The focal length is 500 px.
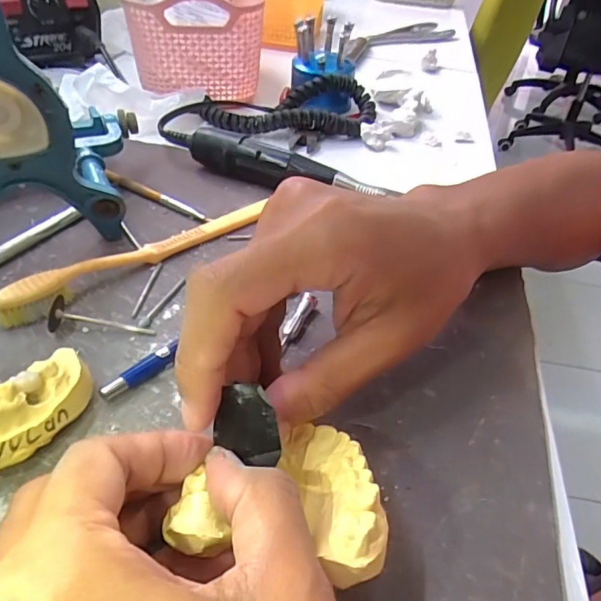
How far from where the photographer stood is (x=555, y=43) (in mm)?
2274

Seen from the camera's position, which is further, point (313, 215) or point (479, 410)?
point (479, 410)

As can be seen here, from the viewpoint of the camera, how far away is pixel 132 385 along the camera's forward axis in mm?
212

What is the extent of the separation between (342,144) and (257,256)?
31.8 cm

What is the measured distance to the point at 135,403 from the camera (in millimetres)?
210

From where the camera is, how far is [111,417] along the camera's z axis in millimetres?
205

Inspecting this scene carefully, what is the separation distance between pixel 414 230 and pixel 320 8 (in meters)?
0.637

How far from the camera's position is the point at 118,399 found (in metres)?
0.210

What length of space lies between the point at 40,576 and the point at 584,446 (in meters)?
1.546

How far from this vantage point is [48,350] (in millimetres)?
232

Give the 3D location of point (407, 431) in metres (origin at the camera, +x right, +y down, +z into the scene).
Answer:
(0.045, 0.055, 0.208)

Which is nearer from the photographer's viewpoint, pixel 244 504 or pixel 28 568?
pixel 28 568

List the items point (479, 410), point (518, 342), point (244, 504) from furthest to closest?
point (518, 342) → point (479, 410) → point (244, 504)

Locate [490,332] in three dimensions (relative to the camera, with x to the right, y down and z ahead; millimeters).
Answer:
(99, 17, 260)

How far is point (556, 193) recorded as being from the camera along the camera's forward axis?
0.943ft

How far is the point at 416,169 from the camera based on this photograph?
455mm

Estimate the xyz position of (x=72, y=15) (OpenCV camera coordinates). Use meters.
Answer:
(-0.226, -0.283, 0.516)

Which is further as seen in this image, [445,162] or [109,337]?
[445,162]

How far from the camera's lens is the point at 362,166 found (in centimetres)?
44.1

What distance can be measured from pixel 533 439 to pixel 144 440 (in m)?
0.158

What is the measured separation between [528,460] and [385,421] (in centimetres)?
5.9

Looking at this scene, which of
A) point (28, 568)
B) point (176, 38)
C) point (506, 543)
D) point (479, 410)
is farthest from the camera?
point (176, 38)

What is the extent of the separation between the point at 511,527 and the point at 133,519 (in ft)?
0.432
